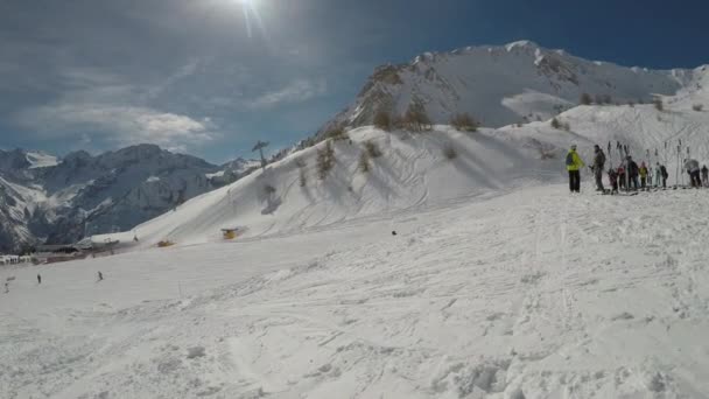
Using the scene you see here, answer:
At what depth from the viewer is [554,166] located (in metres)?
25.9

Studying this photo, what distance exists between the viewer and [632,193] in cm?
1205

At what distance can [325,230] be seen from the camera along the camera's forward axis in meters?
20.6

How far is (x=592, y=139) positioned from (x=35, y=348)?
114ft

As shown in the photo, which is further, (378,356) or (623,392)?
(378,356)

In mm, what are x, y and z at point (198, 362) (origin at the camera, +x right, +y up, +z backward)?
(-2220, -2320, -5293)

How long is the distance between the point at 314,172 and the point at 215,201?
949cm

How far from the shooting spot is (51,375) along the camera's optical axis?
18.2 feet

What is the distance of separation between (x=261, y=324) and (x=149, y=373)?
1.83 meters

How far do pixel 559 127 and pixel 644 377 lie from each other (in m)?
33.7

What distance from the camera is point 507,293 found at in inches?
203

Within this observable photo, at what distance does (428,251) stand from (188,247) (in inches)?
639

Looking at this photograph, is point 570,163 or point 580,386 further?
point 570,163

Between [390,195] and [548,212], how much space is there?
1516 cm

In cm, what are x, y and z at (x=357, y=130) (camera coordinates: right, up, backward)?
(30, 707, -3784)

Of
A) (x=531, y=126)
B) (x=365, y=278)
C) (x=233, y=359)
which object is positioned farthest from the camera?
(x=531, y=126)

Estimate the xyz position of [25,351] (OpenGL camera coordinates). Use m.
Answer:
(-5.88, -2.72, -6.62)

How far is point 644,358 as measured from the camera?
10.3 ft

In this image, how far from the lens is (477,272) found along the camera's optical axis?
6.36 m

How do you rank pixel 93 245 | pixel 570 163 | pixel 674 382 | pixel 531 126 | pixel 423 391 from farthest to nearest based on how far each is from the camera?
1. pixel 93 245
2. pixel 531 126
3. pixel 570 163
4. pixel 423 391
5. pixel 674 382

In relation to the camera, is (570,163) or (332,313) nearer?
(332,313)

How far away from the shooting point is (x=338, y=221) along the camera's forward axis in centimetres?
2320

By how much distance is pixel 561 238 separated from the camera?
7207mm
